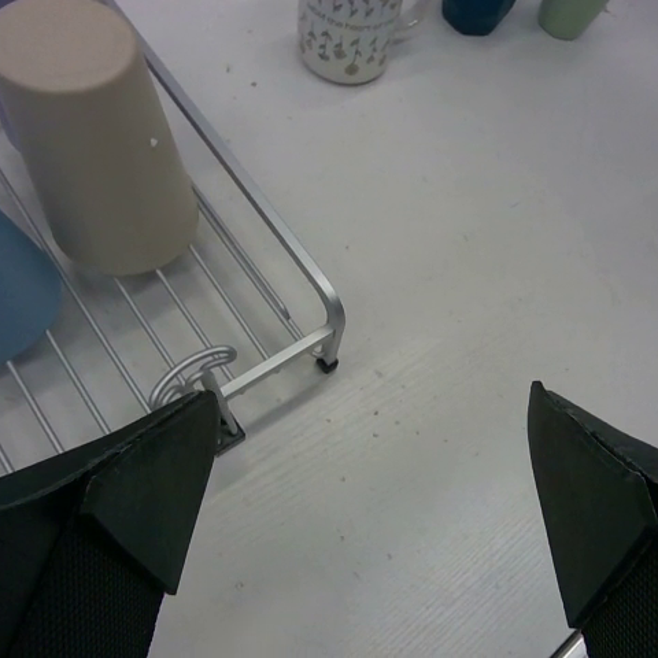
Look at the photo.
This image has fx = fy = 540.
1. Were the photo reflected across its vertical midline, where would the dish rack at (88, 380) end up, right or left?
Right.
2. Which way should the dish rack at (88, 380) slide to get closer to the centre of the photo, left or right?
Right.
